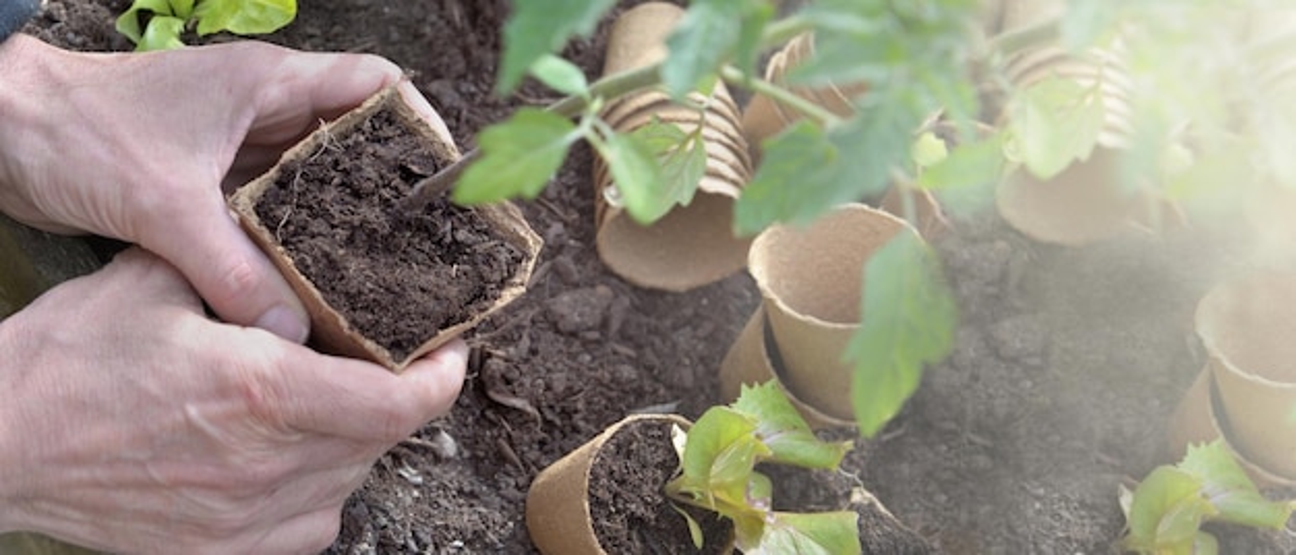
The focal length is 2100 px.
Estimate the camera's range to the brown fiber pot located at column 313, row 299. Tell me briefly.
About 25.1 inches.
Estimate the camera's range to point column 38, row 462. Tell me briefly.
About 25.8 inches.
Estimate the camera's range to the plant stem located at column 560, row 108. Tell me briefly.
About 21.9 inches.
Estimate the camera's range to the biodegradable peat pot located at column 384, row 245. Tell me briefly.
About 25.7 inches.
